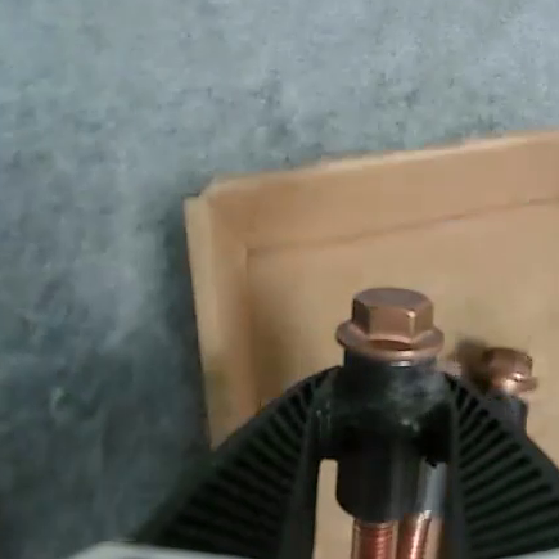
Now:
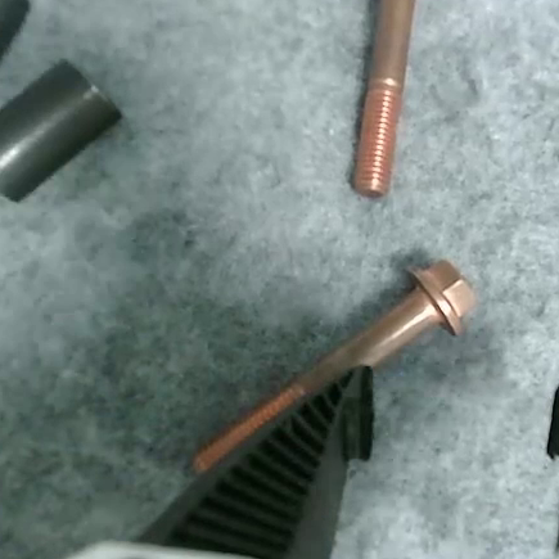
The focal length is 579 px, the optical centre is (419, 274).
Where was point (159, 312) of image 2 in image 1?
out of view
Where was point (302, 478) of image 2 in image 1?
on the gripper
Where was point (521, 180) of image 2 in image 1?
out of view
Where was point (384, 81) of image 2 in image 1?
out of view
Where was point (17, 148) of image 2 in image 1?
out of view
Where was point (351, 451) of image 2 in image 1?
on the gripper
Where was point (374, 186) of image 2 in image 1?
out of view
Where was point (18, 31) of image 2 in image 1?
out of view
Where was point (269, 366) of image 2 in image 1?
out of view
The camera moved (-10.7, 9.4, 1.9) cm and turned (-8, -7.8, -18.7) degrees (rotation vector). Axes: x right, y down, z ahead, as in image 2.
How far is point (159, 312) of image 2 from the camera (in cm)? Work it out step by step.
Same point in image 1: out of view, so can't triangulate
Depth by eye ≈ 13.6 cm
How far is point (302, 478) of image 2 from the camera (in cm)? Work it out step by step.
Same point in image 1: it moves with the camera, so can't triangulate
Depth by eye ≈ 9.3 cm
